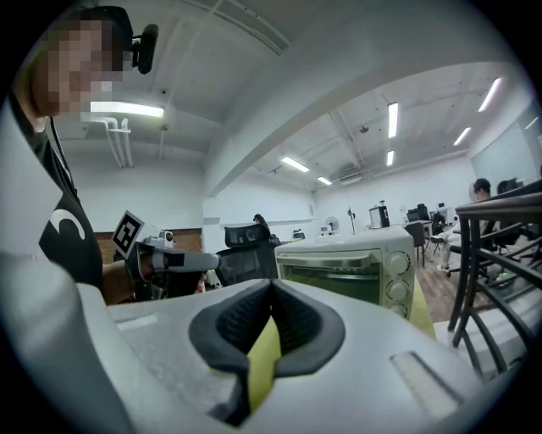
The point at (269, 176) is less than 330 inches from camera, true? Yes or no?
Yes.
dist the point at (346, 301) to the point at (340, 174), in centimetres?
My estimate is 641.3 centimetres.
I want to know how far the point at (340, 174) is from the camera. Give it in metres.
Roughly 5.300 metres from the viewpoint.
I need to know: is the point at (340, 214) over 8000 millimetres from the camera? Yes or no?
No.
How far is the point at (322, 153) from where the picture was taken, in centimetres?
Somewhere near 381.1 centimetres.
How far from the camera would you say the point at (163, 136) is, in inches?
It's roughly 67.4 inches from the lens.
